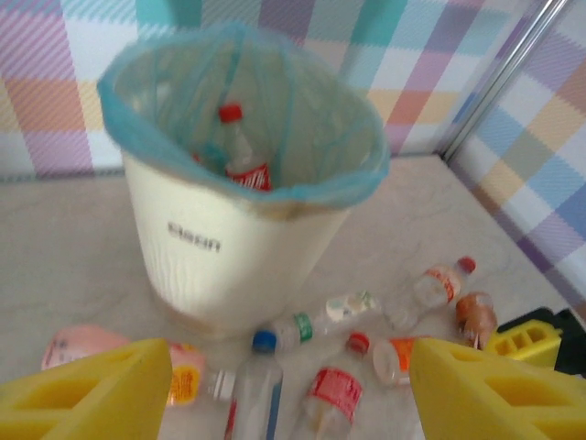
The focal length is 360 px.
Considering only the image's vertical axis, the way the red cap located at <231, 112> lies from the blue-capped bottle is up.
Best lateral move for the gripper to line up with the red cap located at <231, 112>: left.
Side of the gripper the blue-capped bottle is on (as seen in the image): left
